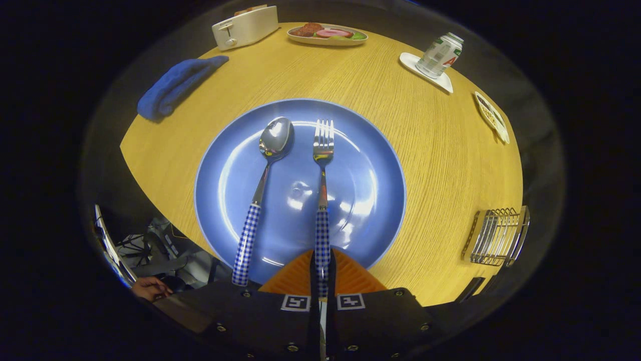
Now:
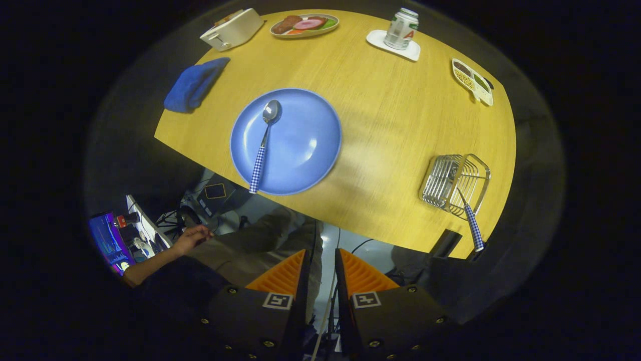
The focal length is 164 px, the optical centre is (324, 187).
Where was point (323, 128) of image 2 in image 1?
[368, 174]
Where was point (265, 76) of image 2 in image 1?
[271, 82]
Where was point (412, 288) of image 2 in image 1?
on the gripper
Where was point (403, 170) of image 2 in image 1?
[454, 233]
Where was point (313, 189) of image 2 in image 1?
hidden
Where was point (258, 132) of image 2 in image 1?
[247, 168]
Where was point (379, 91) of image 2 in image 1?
[428, 126]
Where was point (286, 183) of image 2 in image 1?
hidden
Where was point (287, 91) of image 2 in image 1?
[311, 102]
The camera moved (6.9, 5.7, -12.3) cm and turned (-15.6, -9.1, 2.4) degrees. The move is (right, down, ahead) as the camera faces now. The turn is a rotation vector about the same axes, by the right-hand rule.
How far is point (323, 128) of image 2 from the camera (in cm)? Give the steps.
In image 1: (368, 174)
Lens distortion: too large to triangulate
Depth by eye ≈ 26.6 cm
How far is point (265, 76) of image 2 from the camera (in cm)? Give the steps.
In image 1: (271, 82)
Lens distortion: too large to triangulate
Depth by eye ≈ 27.0 cm
